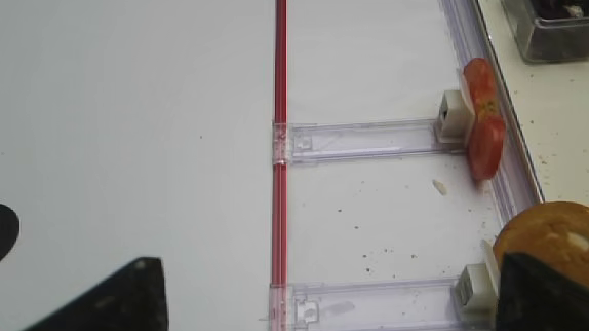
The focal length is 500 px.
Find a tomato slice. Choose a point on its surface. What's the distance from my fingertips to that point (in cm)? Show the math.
Where the fingertips would meet: at (333, 290), depth ≈ 12.1 cm
Tomato slice: at (486, 138), depth ≈ 35.1 cm
Ahead = object depth - fingertip depth = 35.1 - 12.1 = 23.0 cm
Right of the fingertips ≈ 10.9 cm
Down from the fingertips ≈ -5.3 cm
Total distance = √(ahead² + right² + down²) = √(23.0² + 10.9² + (-5.3)²) = 26.0 cm
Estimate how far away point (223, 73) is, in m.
0.456
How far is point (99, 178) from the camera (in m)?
0.399
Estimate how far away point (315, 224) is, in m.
0.369
